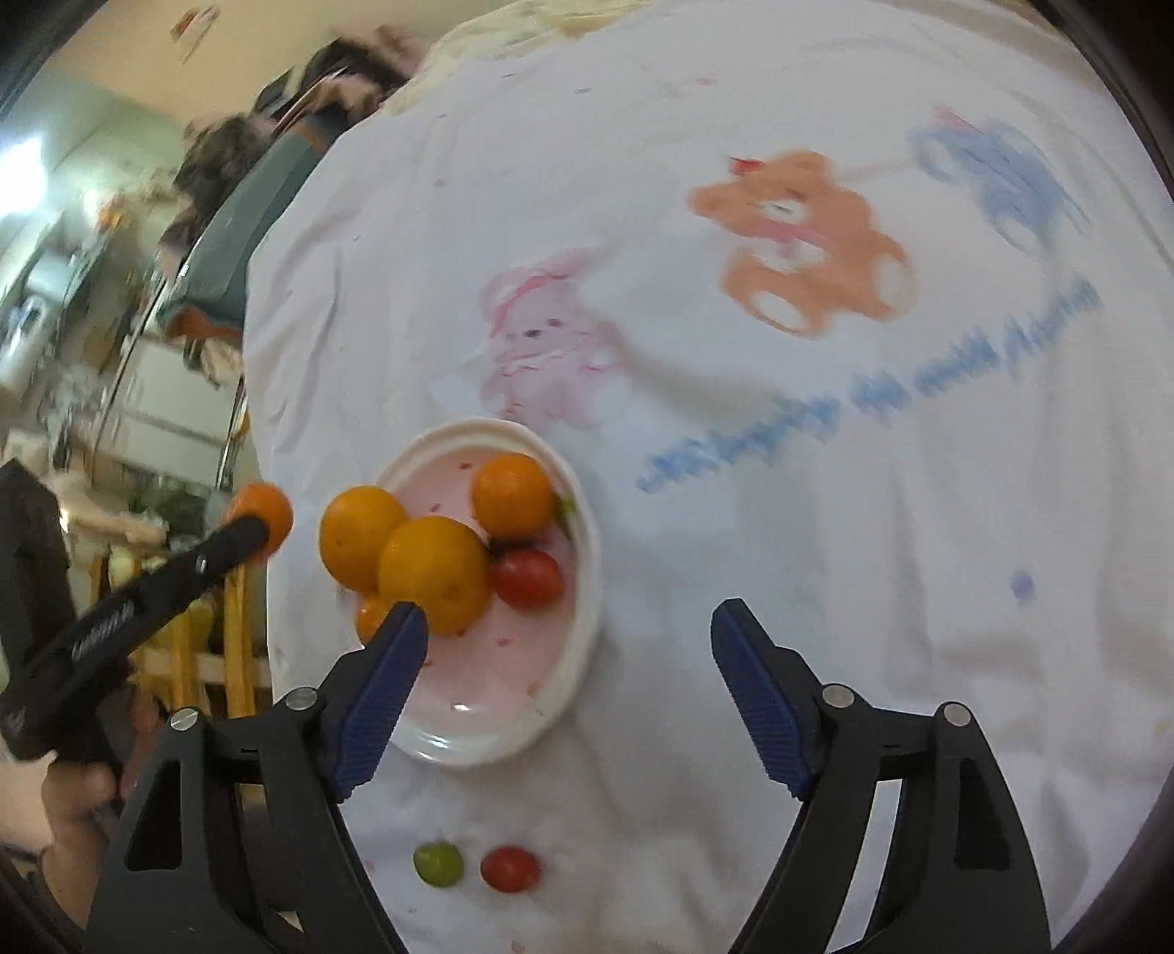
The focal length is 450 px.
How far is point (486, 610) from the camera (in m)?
0.247
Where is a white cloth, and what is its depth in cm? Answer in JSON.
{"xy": [935, 498], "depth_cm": 13.8}
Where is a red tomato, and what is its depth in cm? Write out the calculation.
Pixel: (527, 577)
Edge pixels: (523, 549), (528, 609)
Apparent size = √((528 - 523)² + (609 - 549)²) = 60 px
Actual size ≈ 3.0 cm
Distance from the camera = focal length · actual size / apparent size = 450 · 3.0 / 60 = 22.5 cm
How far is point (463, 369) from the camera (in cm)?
29.7
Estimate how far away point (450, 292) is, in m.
0.319
